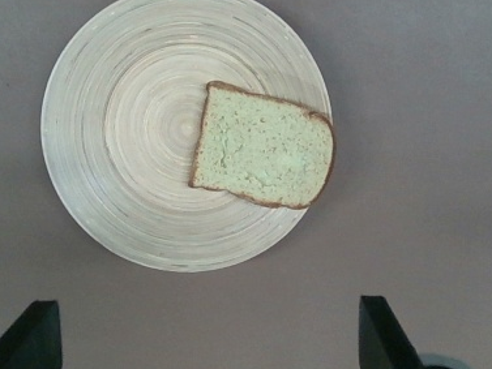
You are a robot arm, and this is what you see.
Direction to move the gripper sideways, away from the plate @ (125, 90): right.
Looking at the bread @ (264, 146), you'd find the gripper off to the left in this shot.
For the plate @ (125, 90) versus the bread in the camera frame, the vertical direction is up.
